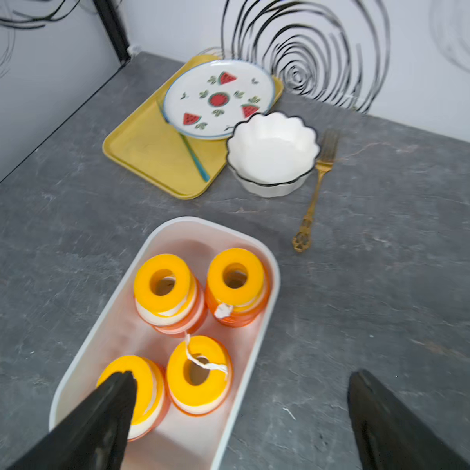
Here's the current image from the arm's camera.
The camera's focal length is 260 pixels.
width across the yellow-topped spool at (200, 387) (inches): 2.5
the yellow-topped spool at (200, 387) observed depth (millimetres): 251
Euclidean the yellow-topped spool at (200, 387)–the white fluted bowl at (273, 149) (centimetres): 33.8
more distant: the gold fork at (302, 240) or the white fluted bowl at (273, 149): white fluted bowl
